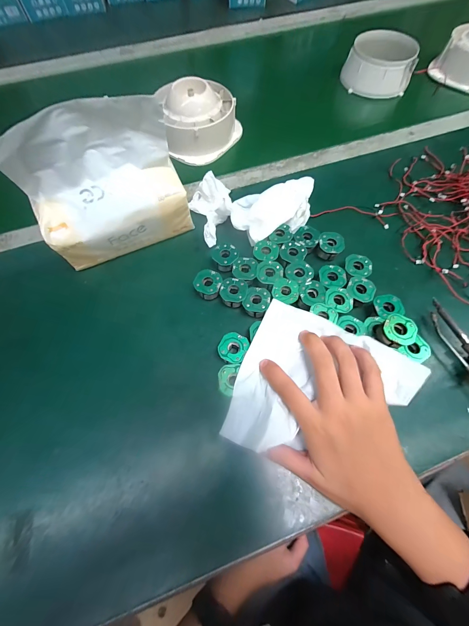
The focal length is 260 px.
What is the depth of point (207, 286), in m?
0.303
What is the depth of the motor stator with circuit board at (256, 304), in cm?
30.0
